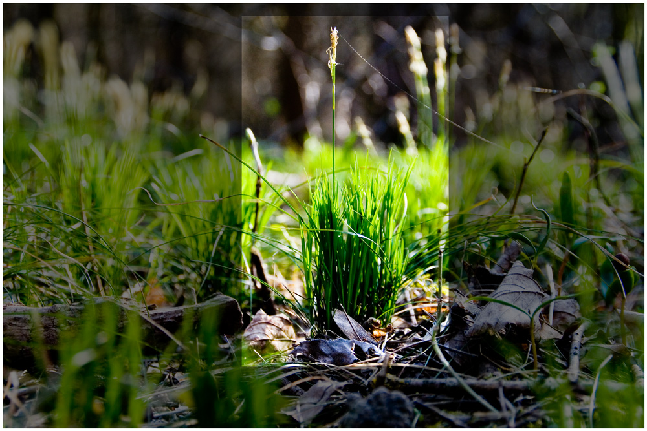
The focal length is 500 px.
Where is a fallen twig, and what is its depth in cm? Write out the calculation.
Position in the image: (576, 353)
Opposite edges: (571, 382), (582, 323)
Size in the image = sqrt((582 - 571)^2 + (382 - 323)^2) = 60 px
True size ≈ 3.1 cm
Depth = focal length * true size / size in the image = 500 * 3.1 / 60 = 25.8 cm
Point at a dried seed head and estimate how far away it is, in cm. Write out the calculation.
Position in the image: (332, 49)
Opposite edges: (331, 73), (334, 27)
Size in the image = sqrt((334 - 331)^2 + (73 - 27)^2) = 46 px
True size ≈ 2.5 cm
Depth = focal length * true size / size in the image = 500 * 2.5 / 46 = 27.2 cm
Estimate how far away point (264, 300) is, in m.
0.35
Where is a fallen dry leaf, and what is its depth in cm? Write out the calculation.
Position in the image: (335, 351)
Opposite edges: (292, 351), (383, 353)
Size in the image = sqrt((383 - 292)^2 + (353 - 351)^2) = 91 px
True size ≈ 4.9 cm
Depth = focal length * true size / size in the image = 500 * 4.9 / 91 = 26.9 cm
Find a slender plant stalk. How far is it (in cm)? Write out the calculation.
Position in the image: (526, 170)
Opposite edges: (510, 212), (546, 127)
Size in the image = sqrt((546 - 510)^2 + (212 - 127)^2) = 92 px
True size ≈ 6.2 cm
Depth = focal length * true size / size in the image = 500 * 6.2 / 92 = 33.7 cm
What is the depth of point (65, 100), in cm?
46.8
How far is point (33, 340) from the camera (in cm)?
26.9
